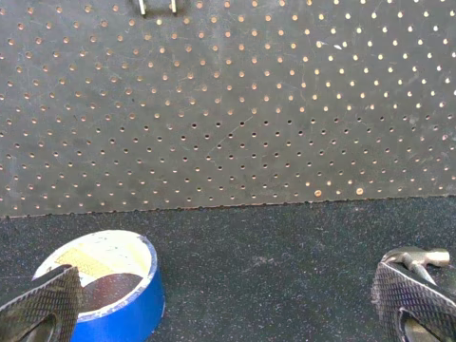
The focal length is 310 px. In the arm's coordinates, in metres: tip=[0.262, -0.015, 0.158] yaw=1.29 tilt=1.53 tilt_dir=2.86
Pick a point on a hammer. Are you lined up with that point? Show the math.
Hammer: at (412, 256)
Where the gripper would land if lowered straight down: below the picture
Offset right in the picture ≈ 0.164 m
Offset up in the picture ≈ 0.138 m
Picture right, in the arm's axes = (cos(yaw), sin(yaw)) = (cos(1.29), sin(1.29)) = (0.277, 0.961)
Picture up, in the arm's axes = (-sin(yaw), cos(yaw)) = (-0.961, 0.277)
Move = offset right · picture right + offset up · picture up = 0.164 · (0.277, 0.961) + 0.138 · (-0.961, 0.277) = (-0.087, 0.196) m
Target = tip + move = (0.262, -0.015) + (-0.087, 0.196) = (0.175, 0.181) m
Length of the move = √((-0.087)² + 0.196²) = 0.214 m
Lined up (within 0.02 m)? 0.214 ≥ 0.02, so no
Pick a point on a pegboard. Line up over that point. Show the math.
Pegboard: at (235, 103)
Where the gripper would land if lowered straight down: below the picture
Offset right in the picture ≈ 0.004 m
Offset up in the picture ≈ 0.240 m
Picture right, in the arm's axes = (cos(yaw), sin(yaw)) = (cos(1.29), sin(1.29)) = (0.277, 0.961)
Picture up, in the arm's axes = (-sin(yaw), cos(yaw)) = (-0.961, 0.277)
Move = offset right · picture right + offset up · picture up = 0.004 · (0.277, 0.961) + 0.240 · (-0.961, 0.277) = (-0.230, 0.070) m
Target = tip + move = (0.262, -0.015) + (-0.230, 0.070) = (0.032, 0.055) m
Length of the move = √((-0.230)² + 0.070²) = 0.240 m
Lined up before the move (within 0.02 m)? 0.240 ≥ 0.02, so no
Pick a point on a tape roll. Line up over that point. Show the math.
Tape roll: at (112, 255)
Where the gripper would land if lowered straight down: below the picture
Offset right in the picture ≈ -0.111 m
Offset up in the picture ≈ 0.136 m
Picture right, in the arm's axes = (cos(yaw), sin(yaw)) = (cos(1.29), sin(1.29)) = (0.277, 0.961)
Picture up, in the arm's axes = (-sin(yaw), cos(yaw)) = (-0.961, 0.277)
Move = offset right · picture right + offset up · picture up = -0.111 · (0.277, 0.961) + 0.136 · (-0.961, 0.277) = (-0.161, -0.069) m
Target = tip + move = (0.262, -0.015) + (-0.161, -0.069) = (0.101, -0.084) m
Length of the move = √((-0.161)² + (-0.069)²) = 0.175 m
Lined up before the move (within 0.02 m)? 0.175 ≥ 0.02, so no
